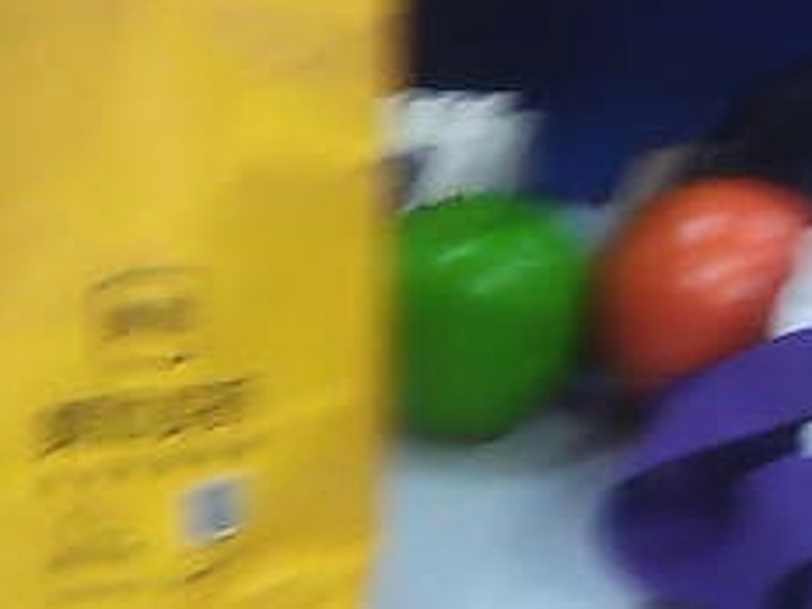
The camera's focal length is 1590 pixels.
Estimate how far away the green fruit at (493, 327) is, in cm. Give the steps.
Real size: about 8.0 cm
Endpoints: (493, 194), (493, 435)
Apparent size = 435 - 194 = 241 px
Depth = focal length * real size / apparent size = 1590 * 8.0 / 241 = 52.8 cm
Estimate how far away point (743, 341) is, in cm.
48.0
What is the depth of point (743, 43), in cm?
67.0
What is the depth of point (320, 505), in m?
0.36
